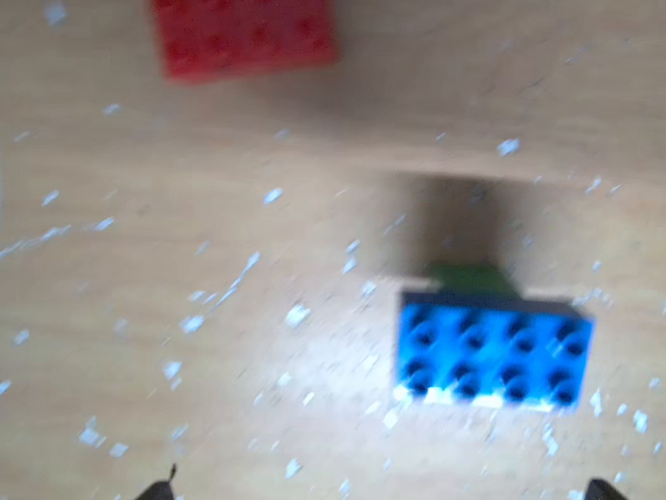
If the long red studded plastic brick at (242, 19) and the blue brick at (491, 351) swapped places, on which side of the long red studded plastic brick at (242, 19) would the blue brick at (491, 351) then be in the image, left or right?
Answer: left
Would moving the long red studded plastic brick at (242, 19) rightward in the camera view bring it horizontally closer to the blue brick at (491, 351)?
Answer: yes
